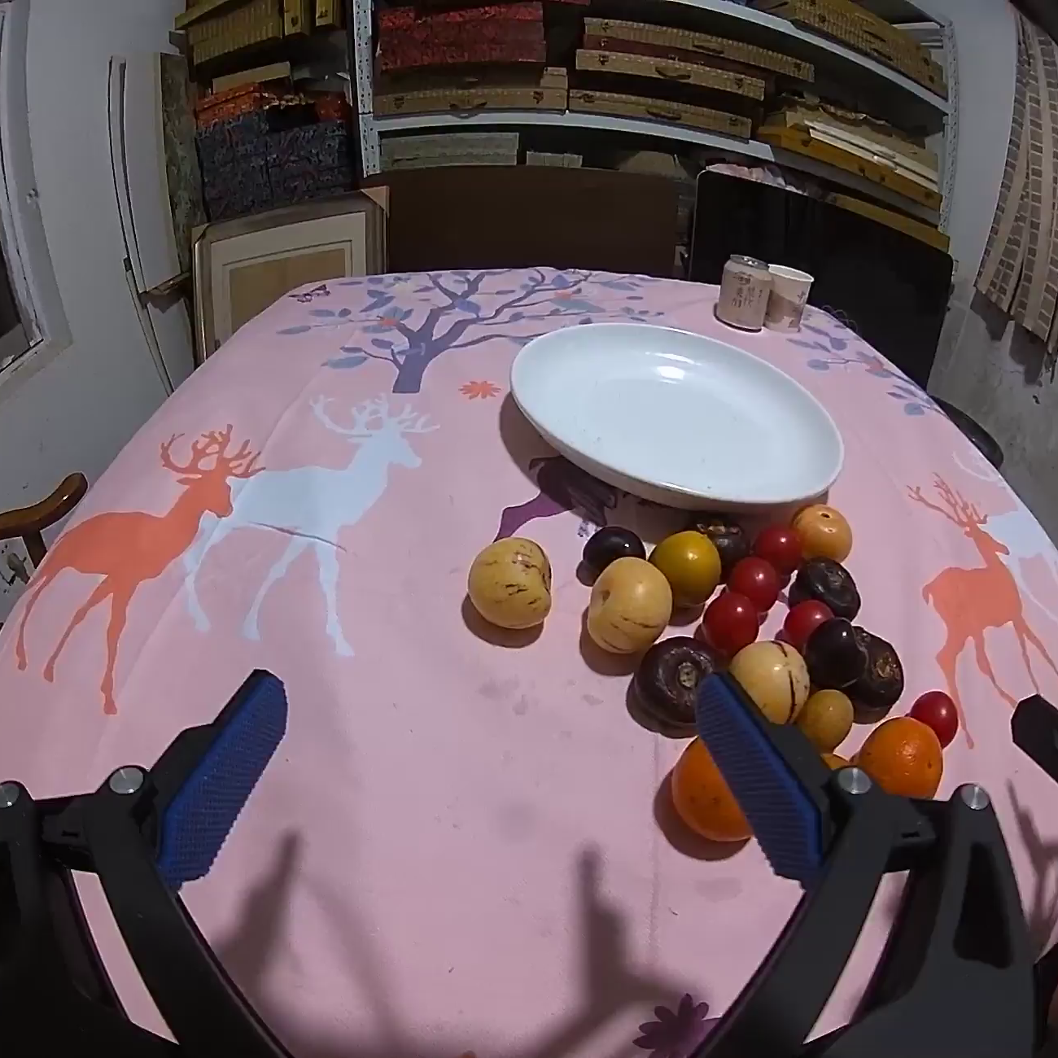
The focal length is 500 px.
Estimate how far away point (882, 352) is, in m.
1.178
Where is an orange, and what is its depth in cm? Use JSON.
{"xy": [707, 806], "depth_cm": 14.2}
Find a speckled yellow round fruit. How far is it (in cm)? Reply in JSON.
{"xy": [508, 585], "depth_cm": 21.5}
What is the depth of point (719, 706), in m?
0.096
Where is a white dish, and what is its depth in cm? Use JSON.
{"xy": [684, 420], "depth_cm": 35.8}
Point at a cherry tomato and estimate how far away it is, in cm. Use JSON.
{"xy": [730, 622], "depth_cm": 20.7}
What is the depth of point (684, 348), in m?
0.420
